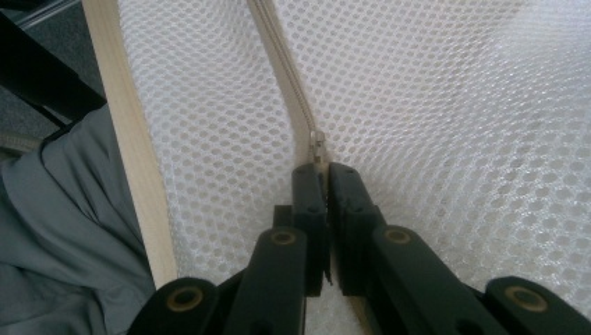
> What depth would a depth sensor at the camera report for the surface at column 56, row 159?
23.1 centimeters
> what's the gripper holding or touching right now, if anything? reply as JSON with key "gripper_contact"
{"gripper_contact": "zipper pull"}
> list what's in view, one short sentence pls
A black gripper, a white mesh fabric with a beige zipper and edging, and some grey fabric at the left.
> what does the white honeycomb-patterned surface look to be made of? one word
Mesh
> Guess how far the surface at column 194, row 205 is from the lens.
9.7 centimeters
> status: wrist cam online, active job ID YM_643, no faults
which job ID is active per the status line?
Job YM_643
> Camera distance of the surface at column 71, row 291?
20.8 centimeters
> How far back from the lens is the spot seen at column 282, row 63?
11.6 centimeters
